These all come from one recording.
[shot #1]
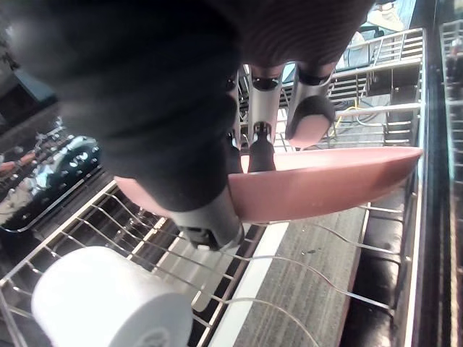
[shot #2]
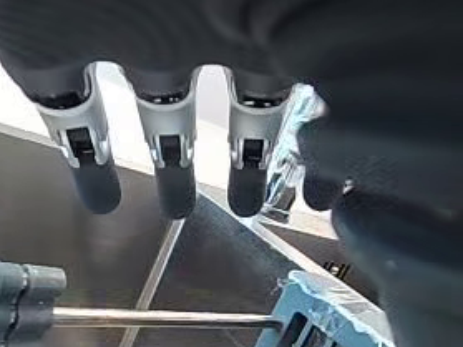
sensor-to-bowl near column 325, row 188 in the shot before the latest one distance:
77 millimetres
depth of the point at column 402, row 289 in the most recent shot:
62 millimetres
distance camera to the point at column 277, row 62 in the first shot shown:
76 millimetres
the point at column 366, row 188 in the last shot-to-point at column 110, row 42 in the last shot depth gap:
27 millimetres
